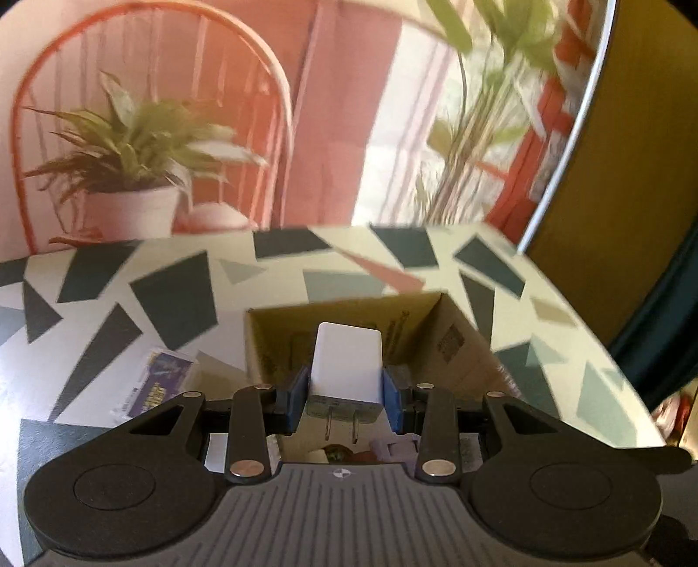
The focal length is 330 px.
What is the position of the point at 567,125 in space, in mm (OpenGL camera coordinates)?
(399, 299, -421)

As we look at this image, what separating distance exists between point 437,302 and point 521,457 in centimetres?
18.0

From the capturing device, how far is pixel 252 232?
0.43 m

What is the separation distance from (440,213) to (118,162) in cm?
49.5

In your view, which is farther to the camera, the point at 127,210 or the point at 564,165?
the point at 564,165

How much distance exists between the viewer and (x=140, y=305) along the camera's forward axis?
0.29 m

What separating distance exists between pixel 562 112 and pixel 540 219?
0.22m

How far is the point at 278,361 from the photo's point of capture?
0.23 metres

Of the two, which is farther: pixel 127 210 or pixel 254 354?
pixel 127 210

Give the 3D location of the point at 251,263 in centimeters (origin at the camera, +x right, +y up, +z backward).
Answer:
(-11.0, 3.6, -37.9)

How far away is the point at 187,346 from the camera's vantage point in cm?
26.9

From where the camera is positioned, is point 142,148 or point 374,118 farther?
point 374,118

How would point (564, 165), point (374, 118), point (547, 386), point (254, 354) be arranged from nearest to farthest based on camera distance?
point (254, 354) < point (547, 386) < point (374, 118) < point (564, 165)

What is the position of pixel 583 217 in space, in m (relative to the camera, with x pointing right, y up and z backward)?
(0.489, 0.154, -0.519)

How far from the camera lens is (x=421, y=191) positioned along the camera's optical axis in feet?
1.59

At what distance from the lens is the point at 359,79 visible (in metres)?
0.33

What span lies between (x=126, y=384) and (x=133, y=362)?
2.4cm

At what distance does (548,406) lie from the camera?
28.1 cm

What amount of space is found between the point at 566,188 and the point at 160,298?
710mm

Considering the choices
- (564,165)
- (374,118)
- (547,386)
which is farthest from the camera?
(564,165)

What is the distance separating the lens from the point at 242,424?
7.5 cm

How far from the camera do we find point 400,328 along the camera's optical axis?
236 mm

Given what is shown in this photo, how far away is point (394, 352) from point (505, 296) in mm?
247
